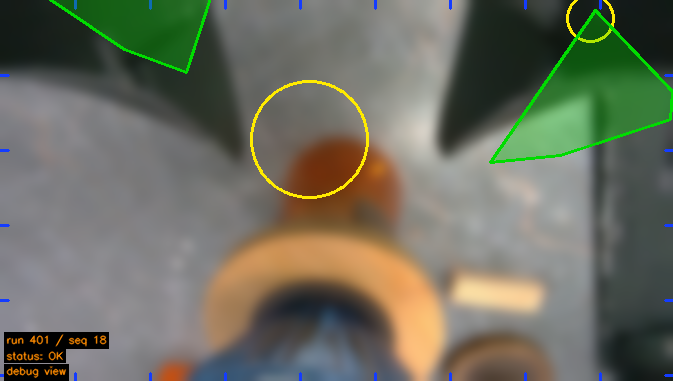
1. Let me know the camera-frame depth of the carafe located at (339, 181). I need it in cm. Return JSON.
{"value_cm": 21.4}
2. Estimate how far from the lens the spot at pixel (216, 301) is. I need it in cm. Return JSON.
{"value_cm": 13.7}
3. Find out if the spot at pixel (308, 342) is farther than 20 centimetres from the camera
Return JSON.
{"value": false}
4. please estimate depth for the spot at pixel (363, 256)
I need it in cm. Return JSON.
{"value_cm": 12.5}
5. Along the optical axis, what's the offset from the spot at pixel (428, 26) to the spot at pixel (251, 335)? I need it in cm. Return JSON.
{"value_cm": -11.0}
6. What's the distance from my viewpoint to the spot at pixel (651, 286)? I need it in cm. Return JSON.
{"value_cm": 28.5}
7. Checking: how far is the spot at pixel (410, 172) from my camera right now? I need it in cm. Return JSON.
{"value_cm": 26.0}
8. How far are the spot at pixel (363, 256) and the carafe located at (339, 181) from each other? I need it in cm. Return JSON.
{"value_cm": 9.4}
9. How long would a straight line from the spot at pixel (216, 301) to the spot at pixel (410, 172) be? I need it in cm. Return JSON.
{"value_cm": 17.1}
